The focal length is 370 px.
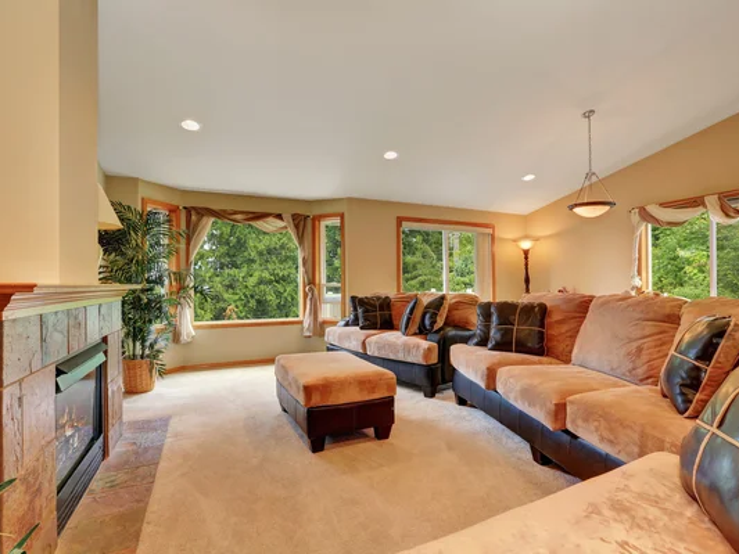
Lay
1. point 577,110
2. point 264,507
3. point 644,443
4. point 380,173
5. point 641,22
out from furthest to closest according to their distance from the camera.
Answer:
1. point 380,173
2. point 577,110
3. point 641,22
4. point 264,507
5. point 644,443

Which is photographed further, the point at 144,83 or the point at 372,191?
the point at 372,191

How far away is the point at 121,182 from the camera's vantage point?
427 cm

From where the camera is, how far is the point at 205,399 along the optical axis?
3.54 meters

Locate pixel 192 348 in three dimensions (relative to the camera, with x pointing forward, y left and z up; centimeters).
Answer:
(484, 227, -92)

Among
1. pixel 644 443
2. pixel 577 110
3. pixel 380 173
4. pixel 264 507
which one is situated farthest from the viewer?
pixel 380 173

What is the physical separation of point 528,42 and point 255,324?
4409 millimetres

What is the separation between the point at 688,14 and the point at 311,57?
107 inches

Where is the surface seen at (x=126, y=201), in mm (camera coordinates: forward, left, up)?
(4272, 2722, 852)

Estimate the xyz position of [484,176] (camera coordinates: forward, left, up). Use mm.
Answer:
(4941, -1560, 1358)

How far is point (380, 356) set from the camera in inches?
153

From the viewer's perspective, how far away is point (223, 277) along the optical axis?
514cm

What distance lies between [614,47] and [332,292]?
418 cm

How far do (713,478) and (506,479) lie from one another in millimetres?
1248

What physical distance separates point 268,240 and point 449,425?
3.73m

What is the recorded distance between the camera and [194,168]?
425 centimetres

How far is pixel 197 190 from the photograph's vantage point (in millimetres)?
4899

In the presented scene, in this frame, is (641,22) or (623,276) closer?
(641,22)

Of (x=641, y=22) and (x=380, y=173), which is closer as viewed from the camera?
(x=641, y=22)

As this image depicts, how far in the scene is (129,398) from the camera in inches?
144

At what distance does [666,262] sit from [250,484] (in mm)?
5253

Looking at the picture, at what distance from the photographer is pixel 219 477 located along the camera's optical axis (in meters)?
2.11

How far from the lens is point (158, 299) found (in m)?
3.86
